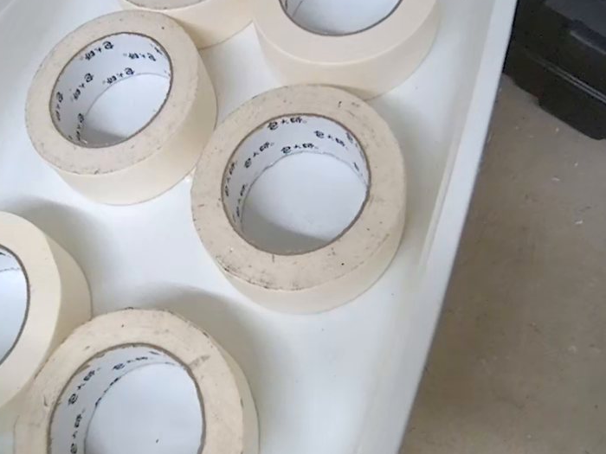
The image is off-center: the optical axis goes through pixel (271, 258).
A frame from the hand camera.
> Identify the top cream-beige masking tape roll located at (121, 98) and give its position relative to the camera as x, y, z in inches, using the axes x forward, y left, z up.
15.8, 4.2, 4.0
